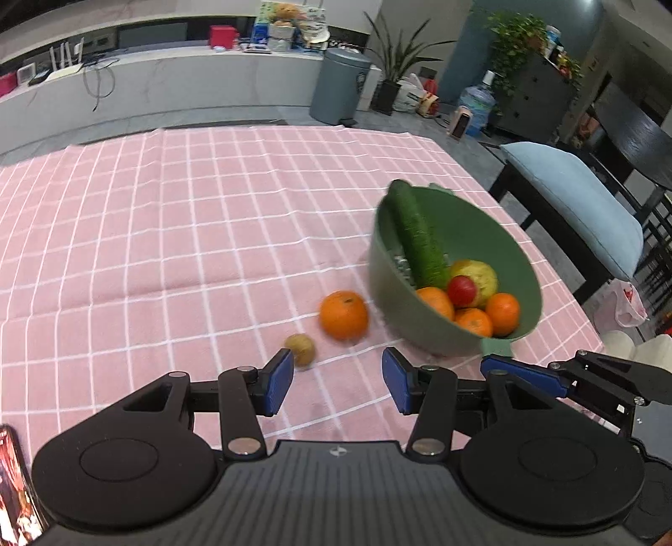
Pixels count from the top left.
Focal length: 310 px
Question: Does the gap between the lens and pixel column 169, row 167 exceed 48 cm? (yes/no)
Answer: No.

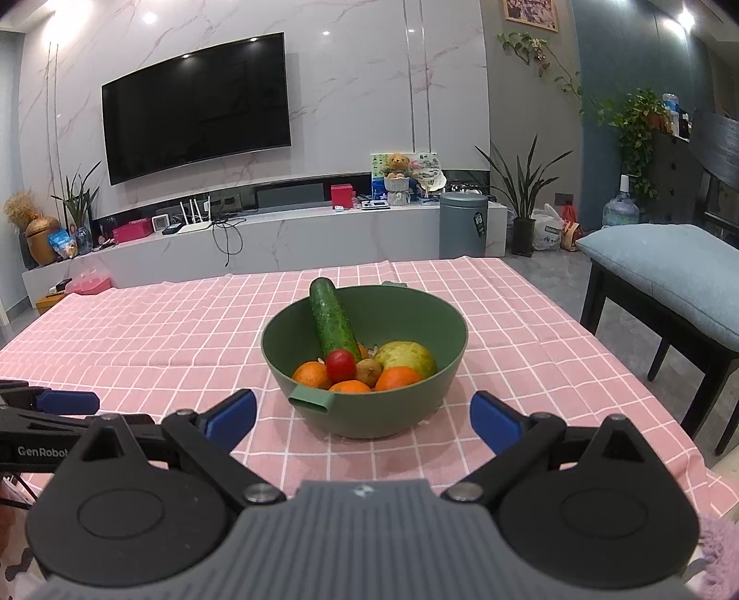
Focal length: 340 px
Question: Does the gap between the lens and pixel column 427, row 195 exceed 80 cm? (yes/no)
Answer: Yes.

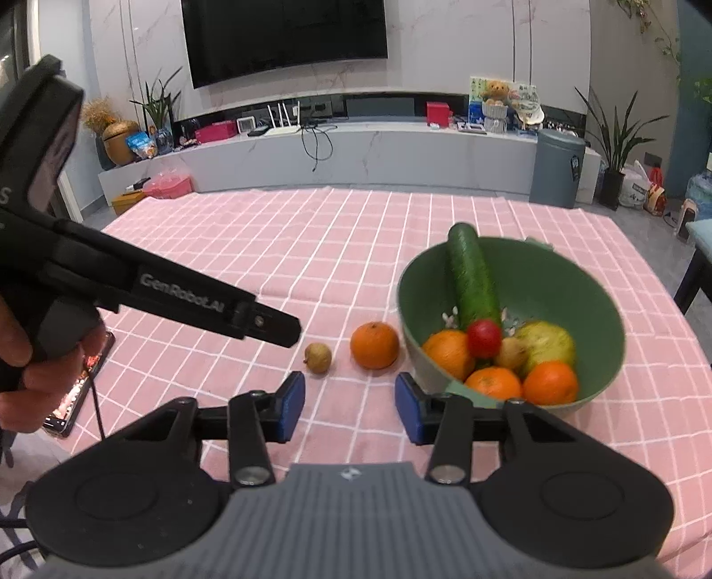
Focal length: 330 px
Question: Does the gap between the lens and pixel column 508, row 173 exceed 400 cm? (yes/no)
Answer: No.

